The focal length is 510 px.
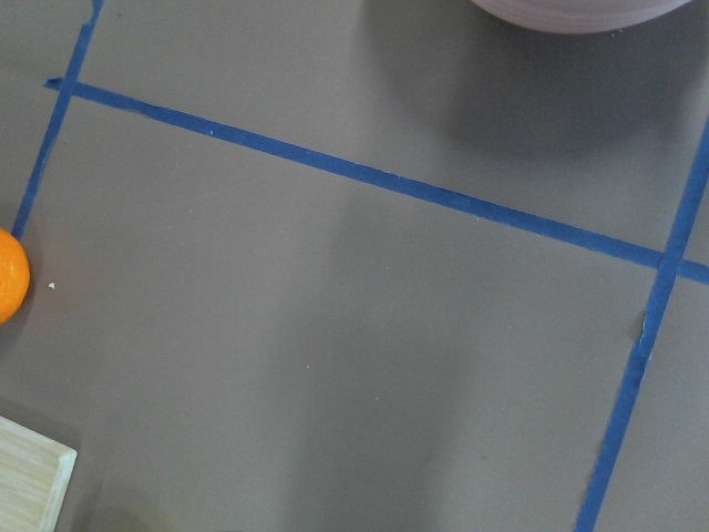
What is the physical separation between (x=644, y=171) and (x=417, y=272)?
0.142 meters

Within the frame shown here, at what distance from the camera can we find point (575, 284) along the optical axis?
297 millimetres

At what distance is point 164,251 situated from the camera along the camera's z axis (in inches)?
13.29

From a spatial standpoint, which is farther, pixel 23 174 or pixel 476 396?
pixel 23 174

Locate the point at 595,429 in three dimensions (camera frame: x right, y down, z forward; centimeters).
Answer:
(13.7, 9.4, 29.2)

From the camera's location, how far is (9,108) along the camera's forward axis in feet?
1.184

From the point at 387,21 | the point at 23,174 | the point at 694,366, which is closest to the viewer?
the point at 694,366

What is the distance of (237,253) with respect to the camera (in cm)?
33.0

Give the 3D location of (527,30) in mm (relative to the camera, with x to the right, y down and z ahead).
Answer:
(103, -141, 307)

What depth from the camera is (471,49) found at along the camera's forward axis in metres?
0.312

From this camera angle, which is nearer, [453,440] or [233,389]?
[453,440]

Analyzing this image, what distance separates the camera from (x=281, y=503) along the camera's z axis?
1.044 ft

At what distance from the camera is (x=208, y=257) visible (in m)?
0.333

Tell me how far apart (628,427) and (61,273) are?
0.370 metres

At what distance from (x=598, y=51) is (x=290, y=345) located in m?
0.255

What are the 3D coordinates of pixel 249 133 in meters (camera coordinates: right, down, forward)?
(-0.069, -0.085, 0.332)

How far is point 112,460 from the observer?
33.6 cm

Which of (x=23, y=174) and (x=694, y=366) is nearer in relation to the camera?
(x=694, y=366)

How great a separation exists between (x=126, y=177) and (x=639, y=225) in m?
0.322

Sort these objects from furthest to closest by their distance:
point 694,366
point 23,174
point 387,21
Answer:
point 23,174 > point 387,21 > point 694,366

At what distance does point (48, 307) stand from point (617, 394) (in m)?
0.366

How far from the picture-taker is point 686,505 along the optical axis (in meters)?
0.283

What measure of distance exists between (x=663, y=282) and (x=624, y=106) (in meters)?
0.103
